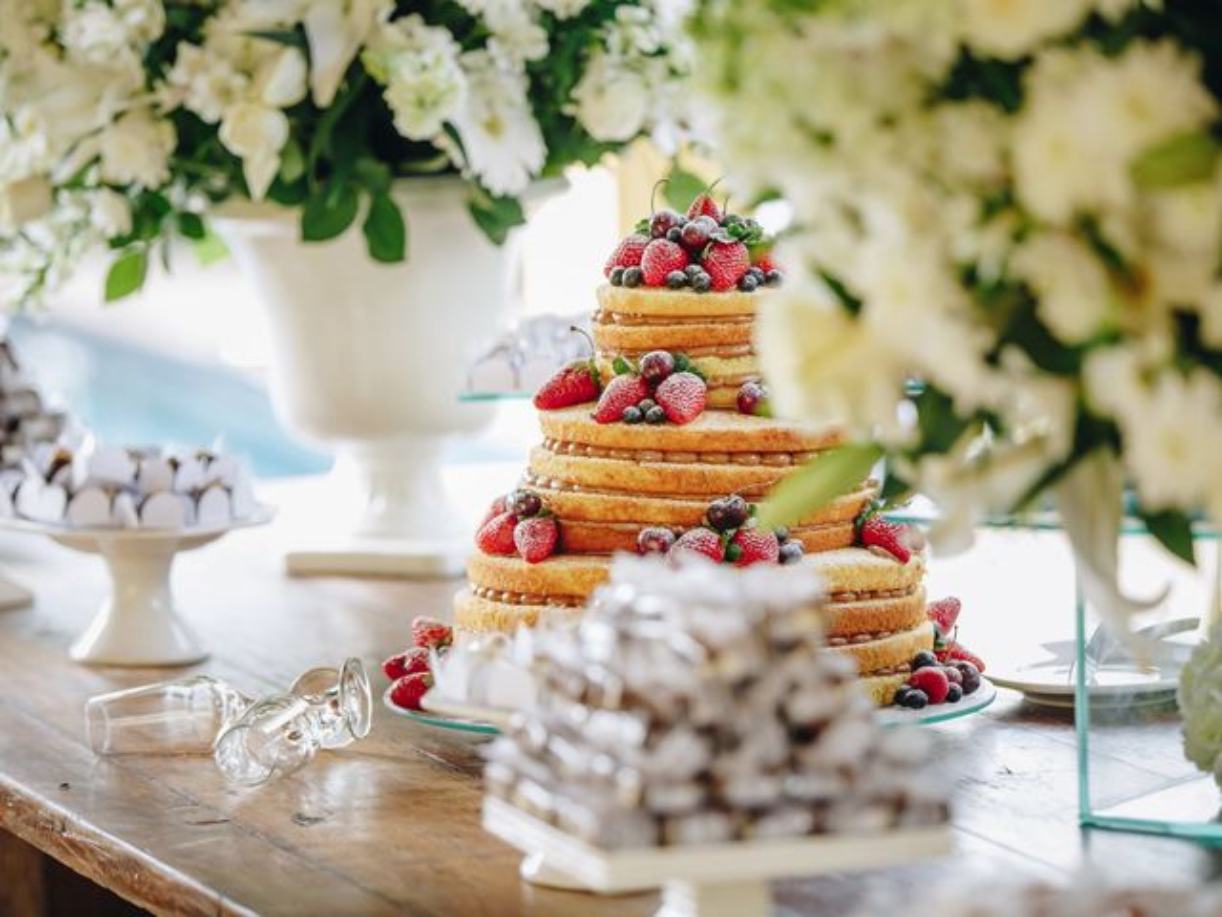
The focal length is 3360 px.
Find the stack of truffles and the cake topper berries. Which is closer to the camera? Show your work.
Stack of truffles: pixel (707, 717), depth ≈ 157.8 cm
Cake topper berries: pixel (695, 251), depth ≈ 224.4 cm
Compare the depths: 157.8 < 224.4
Closer to the camera: stack of truffles
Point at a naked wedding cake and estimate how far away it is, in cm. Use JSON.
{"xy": [688, 459], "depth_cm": 218.1}
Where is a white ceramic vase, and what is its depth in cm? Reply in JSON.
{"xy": [379, 369], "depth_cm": 280.4}
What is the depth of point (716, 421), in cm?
219.5
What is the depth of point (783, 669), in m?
1.59
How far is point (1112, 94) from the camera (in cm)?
149.8
